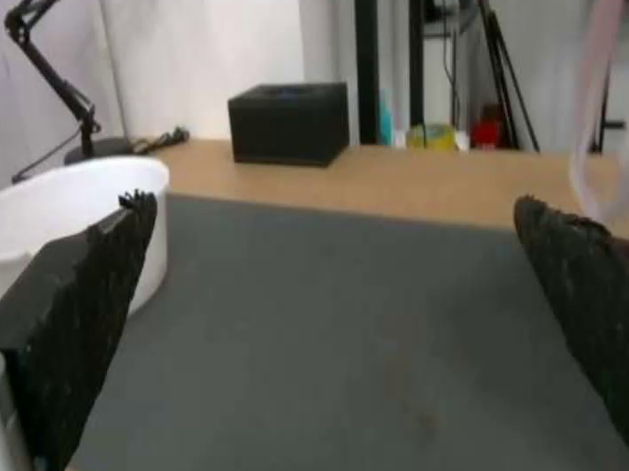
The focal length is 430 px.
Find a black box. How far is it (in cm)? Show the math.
Location: (281, 123)
Opposite edges: (231, 126), (348, 124)
Span in the image = √((348 − 231)² + (126 − 124)²) = 117 px
Actual span ≈ 22.6 cm
Distance from the camera = focal length × actual span ÷ span in the image = 430 × 22.6 ÷ 117 = 83.1 cm
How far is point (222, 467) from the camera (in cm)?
31.6
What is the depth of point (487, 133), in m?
2.647
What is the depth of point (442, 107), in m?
1.892
